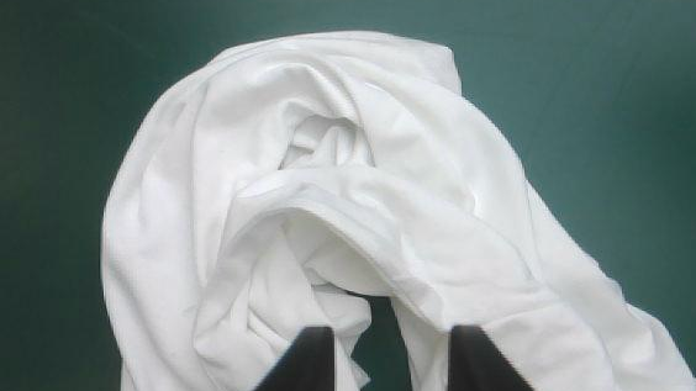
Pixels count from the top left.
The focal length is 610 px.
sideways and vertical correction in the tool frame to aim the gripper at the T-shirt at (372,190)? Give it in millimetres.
It's 8 millimetres left and 21 millimetres down.
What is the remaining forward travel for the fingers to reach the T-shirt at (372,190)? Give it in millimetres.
Around 170 millimetres forward.
